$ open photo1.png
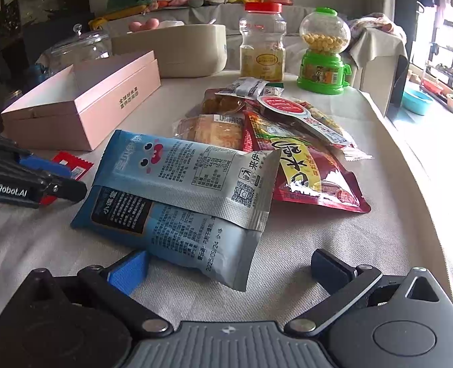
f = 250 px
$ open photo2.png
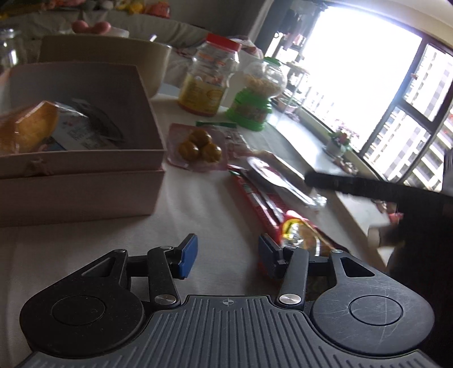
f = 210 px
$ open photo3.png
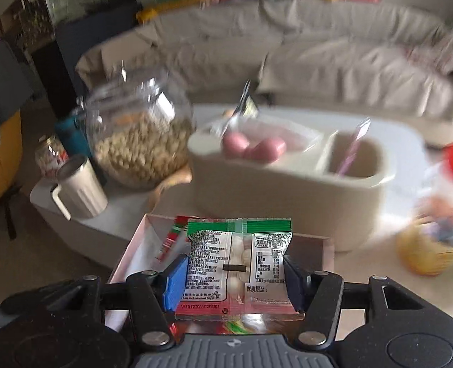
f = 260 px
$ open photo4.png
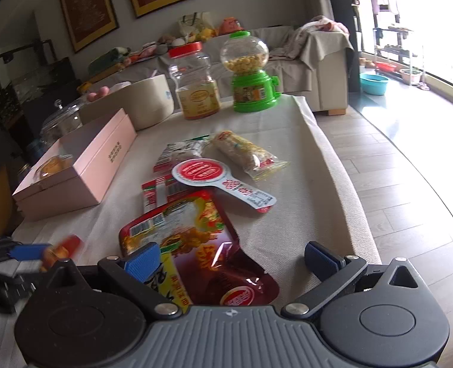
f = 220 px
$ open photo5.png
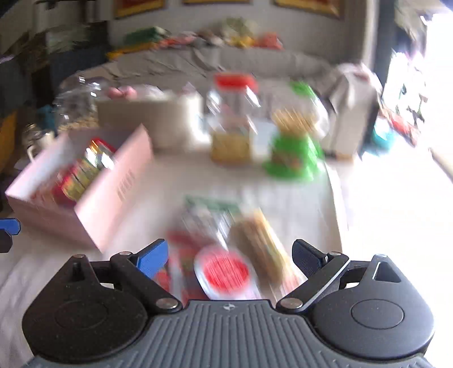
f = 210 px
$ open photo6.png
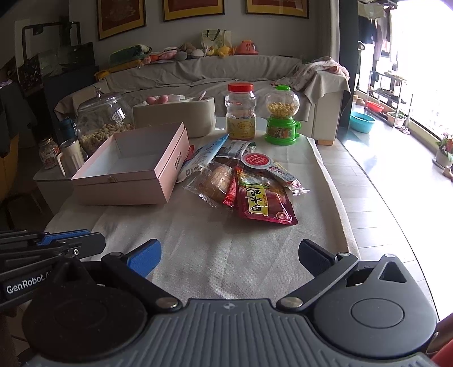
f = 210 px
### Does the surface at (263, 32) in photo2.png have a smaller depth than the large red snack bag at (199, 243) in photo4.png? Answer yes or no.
no

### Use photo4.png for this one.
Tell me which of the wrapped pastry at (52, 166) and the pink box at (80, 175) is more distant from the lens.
the wrapped pastry

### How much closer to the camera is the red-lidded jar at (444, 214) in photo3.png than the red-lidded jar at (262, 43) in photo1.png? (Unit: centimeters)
17.4 centimeters

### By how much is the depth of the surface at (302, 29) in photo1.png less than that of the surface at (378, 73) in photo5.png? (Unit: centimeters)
90.9 centimeters

